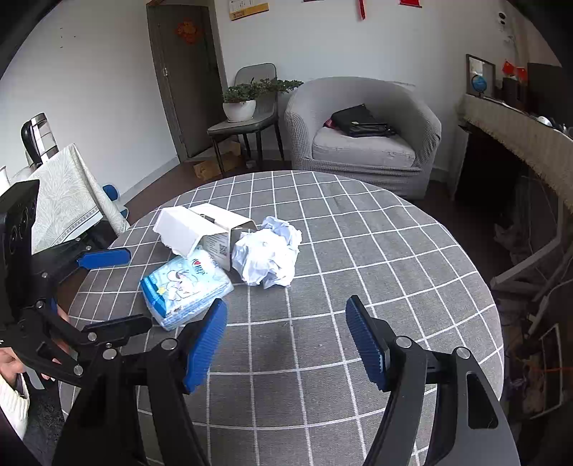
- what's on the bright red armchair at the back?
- the armchair is grey, and there's something dark and folded on it
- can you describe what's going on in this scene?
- a round table with a grey checked cover has a few bits of packaging grouped on it, with black gripper fingers in the foreground and another gripper reaching in from the left. behind it there's an armchair, a chair with a plant on it and a dark door in a white-walled room.
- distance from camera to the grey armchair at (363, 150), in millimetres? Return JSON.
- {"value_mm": 857}
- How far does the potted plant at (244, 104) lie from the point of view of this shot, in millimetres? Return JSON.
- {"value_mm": 1176}
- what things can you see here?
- a checked table, an open box, a blue and white packet, a crumpled wrapper, grippers, an armchair, a potted plant, a chair and a door
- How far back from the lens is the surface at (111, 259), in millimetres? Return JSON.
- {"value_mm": 172}
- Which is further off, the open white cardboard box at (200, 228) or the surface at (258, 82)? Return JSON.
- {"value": "surface at (258, 82)"}
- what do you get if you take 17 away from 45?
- 28
